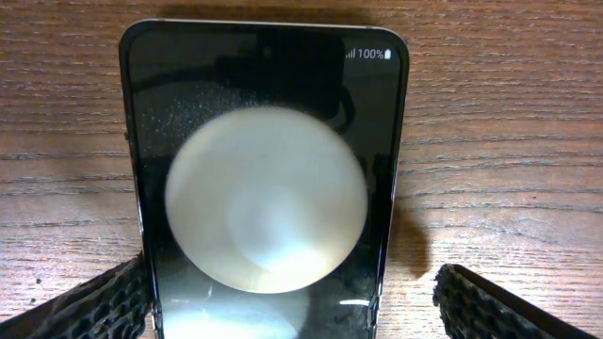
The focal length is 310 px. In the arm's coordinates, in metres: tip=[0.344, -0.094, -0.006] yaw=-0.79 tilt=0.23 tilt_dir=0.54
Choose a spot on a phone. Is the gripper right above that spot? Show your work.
Phone: at (205, 69)
Going straight down, the gripper lands at: (298, 278)
Gap right in the image: about -0.024 m
Gap up in the image: about 0.061 m
Image right, in the arm's axes = (cos(yaw), sin(yaw)) = (cos(-0.79), sin(-0.79)) = (0.704, -0.710)
Image up, in the arm's axes = (-sin(yaw), cos(yaw)) = (0.710, 0.704)
Move = gap right * image right + gap up * image up = -0.024 * (0.704, -0.710) + 0.061 * (0.710, 0.704) = (0.026, 0.060) m
New position = tip + move = (0.344, -0.094) + (0.026, 0.060) = (0.370, -0.034) m
Length of the move = sqrt(0.026^2 + 0.060^2) = 0.065 m
Lined up (within 0.02 m)? 0.065 >= 0.02, so no
